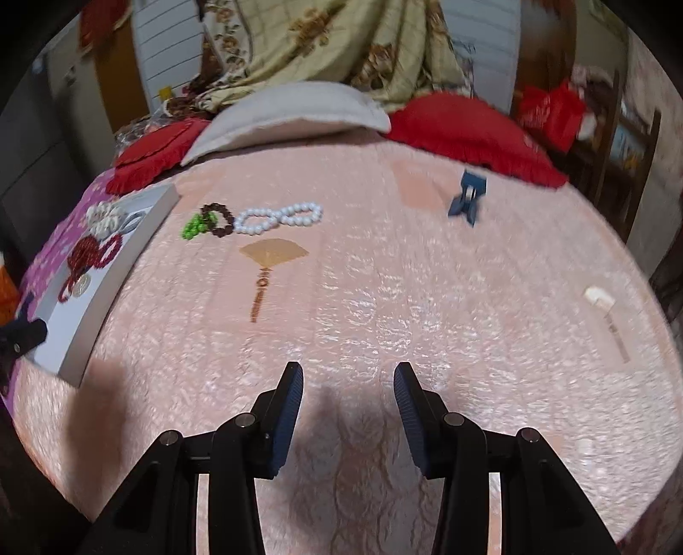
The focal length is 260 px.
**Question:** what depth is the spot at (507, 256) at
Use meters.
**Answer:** 0.243

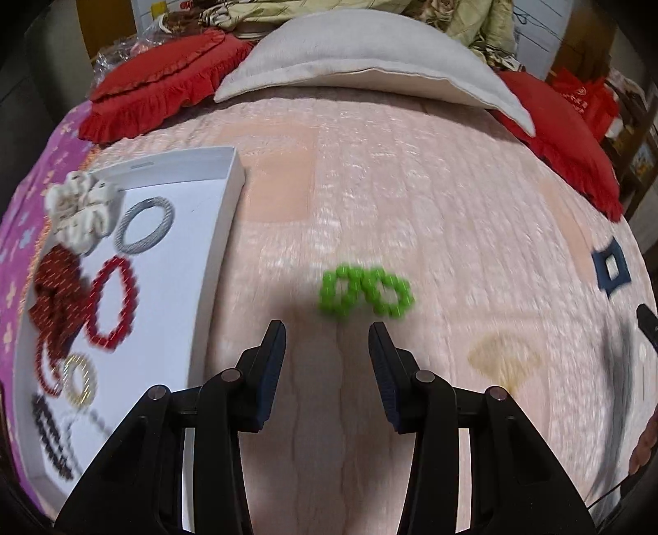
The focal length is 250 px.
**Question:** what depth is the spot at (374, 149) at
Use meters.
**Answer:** 0.223

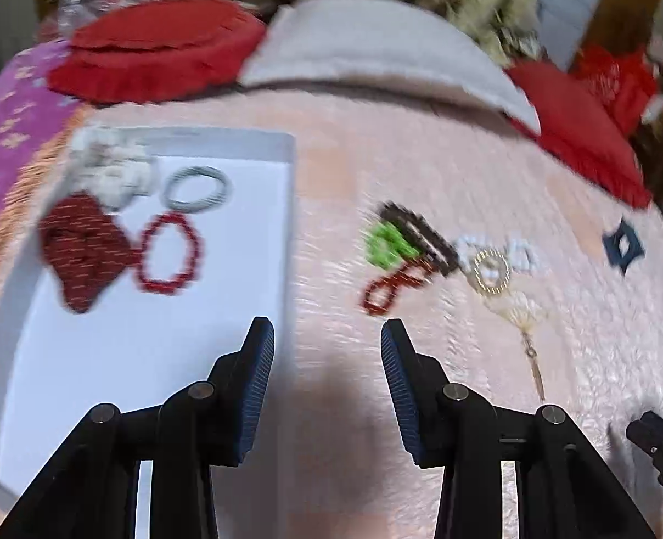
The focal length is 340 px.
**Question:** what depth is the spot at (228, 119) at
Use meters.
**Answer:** 0.341

